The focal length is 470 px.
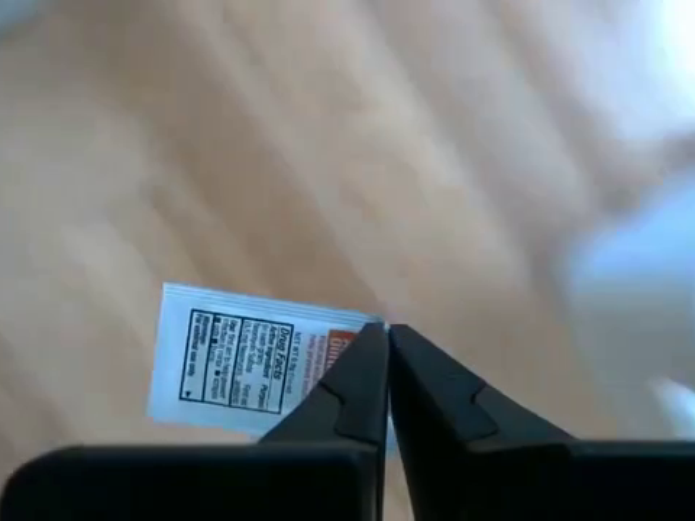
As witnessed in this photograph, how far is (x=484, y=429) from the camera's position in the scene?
6.0cm

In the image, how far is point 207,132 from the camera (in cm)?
16.6

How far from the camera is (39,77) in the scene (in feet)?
0.507

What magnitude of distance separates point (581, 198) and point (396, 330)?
13.7 cm

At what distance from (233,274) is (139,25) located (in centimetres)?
9.2

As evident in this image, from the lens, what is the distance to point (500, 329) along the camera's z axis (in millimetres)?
189

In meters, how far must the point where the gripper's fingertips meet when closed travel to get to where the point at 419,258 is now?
0.077

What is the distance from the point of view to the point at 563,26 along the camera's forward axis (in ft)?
0.642

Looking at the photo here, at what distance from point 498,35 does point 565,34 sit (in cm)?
3.1

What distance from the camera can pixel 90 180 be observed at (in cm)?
15.7

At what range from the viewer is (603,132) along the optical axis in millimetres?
199

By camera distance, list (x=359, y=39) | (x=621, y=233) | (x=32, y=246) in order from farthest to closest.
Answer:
(x=621, y=233) → (x=359, y=39) → (x=32, y=246)

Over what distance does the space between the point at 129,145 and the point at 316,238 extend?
0.072 meters

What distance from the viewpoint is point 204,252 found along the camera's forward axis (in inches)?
6.50

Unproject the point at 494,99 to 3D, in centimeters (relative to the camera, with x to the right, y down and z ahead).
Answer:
(5.9, -6.5, 18.9)

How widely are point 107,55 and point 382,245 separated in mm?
116

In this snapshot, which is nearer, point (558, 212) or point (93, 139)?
point (93, 139)

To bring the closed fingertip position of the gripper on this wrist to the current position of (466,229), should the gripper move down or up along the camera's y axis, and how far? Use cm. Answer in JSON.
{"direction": "up", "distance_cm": 3.1}

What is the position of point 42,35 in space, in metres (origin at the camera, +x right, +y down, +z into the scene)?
(-0.101, -0.075, 0.155)

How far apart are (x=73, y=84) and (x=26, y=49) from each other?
0.057ft

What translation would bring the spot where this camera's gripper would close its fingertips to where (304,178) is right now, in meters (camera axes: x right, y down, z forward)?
(-0.027, -0.049, 0.064)

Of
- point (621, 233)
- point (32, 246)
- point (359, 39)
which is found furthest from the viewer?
point (621, 233)

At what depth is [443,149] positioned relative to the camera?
184 mm

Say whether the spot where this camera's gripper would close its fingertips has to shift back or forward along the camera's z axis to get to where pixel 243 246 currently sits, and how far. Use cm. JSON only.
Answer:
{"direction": "forward", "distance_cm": 5.9}

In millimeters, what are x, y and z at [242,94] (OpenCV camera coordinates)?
(-38, -59, 168)

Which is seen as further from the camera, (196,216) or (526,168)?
(526,168)

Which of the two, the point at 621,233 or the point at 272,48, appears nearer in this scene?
the point at 272,48
